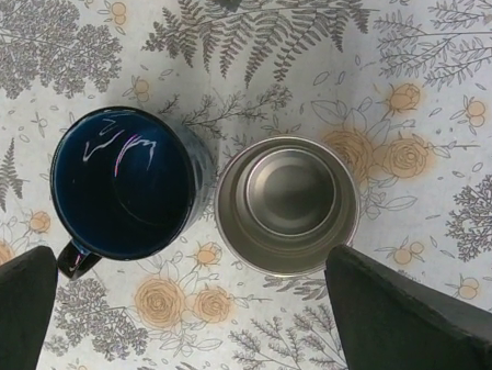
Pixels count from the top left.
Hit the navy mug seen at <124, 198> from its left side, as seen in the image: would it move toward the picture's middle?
yes
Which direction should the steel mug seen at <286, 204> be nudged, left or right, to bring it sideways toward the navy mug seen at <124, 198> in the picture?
left
